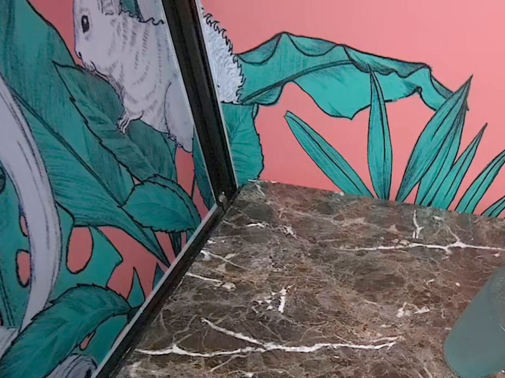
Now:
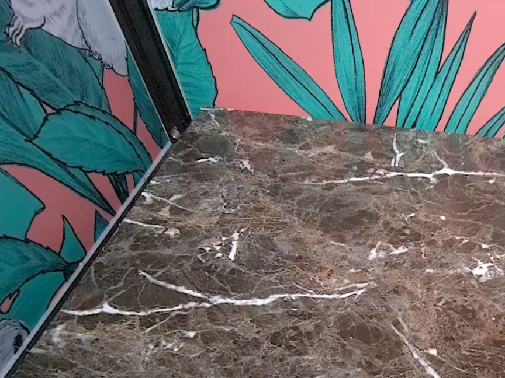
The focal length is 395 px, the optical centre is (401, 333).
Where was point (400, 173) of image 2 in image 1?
[420, 244]
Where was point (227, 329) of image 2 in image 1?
[280, 371]
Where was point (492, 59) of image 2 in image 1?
[498, 158]
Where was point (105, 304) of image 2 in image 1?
[174, 345]
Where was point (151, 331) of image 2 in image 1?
[215, 371]
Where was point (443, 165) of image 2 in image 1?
[456, 239]
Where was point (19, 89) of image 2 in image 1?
[119, 166]
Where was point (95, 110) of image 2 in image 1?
[167, 180]
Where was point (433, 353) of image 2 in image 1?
out of view
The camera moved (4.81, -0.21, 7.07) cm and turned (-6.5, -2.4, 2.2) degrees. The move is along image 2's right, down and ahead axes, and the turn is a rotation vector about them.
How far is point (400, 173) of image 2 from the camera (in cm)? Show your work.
Same point in image 1: (420, 244)
Lens distortion: small, but non-square pixels can throw off triangulation
Estimated depth ~ 50.3 cm
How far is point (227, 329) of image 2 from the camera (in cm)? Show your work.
Same point in image 1: (280, 371)
Lens distortion: small
Corrected for the turn = (280, 371) rotated by (6.5, 2.4, -2.2) degrees = (299, 330)
Parallax in x = 299 - 227 = 72 px
Pixels from centre = 299 - 401 = -102 px
Depth = (focal length * move right - pixels from centre * move ahead) / parallax = (395 * 4.81 - (-102) * 7.07) / 72 = (1899.95 - (-721.14)) / 72 = 2621.09 / 72 = 36.4 cm
